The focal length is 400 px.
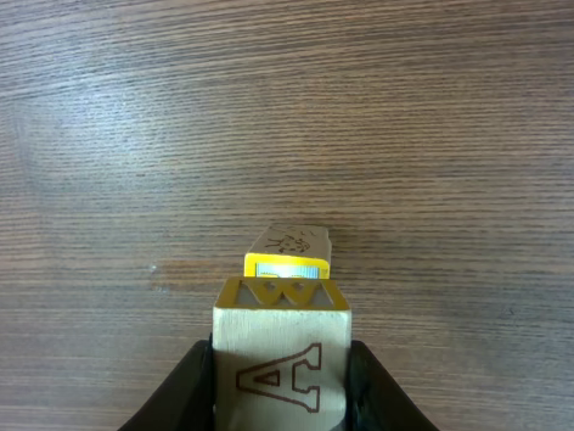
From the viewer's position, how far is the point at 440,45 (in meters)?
0.173

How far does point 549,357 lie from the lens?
19.2 centimetres

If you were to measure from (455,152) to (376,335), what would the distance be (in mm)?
98

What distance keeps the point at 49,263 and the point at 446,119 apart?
0.223 meters

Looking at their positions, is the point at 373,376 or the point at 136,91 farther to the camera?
the point at 136,91

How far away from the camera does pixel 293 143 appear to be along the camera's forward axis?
0.622 feet

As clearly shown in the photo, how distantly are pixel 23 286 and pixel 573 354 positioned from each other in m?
0.295

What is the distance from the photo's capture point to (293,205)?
7.68 inches

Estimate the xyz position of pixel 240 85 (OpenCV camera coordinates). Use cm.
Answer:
(-2.2, -6.2, 18.8)

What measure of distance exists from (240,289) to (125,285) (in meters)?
0.144

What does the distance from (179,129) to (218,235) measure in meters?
0.057

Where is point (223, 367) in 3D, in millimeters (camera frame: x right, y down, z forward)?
(-14, 33, 87)

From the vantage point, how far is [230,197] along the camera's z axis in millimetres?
199

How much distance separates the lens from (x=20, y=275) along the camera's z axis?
22.5cm

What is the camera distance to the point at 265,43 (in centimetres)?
18.3

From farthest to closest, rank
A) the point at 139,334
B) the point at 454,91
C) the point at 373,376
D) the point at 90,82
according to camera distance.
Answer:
the point at 139,334 → the point at 90,82 → the point at 454,91 → the point at 373,376

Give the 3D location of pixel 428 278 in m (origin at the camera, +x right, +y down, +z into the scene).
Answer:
(0.069, 0.031, 0.193)

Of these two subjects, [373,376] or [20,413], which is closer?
[373,376]

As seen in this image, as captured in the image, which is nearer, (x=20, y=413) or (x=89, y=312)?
(x=89, y=312)

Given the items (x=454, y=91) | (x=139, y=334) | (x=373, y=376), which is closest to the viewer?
(x=373, y=376)

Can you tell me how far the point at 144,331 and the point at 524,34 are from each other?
0.777 ft

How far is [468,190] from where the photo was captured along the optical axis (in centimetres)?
18.3

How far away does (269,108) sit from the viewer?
0.617 ft
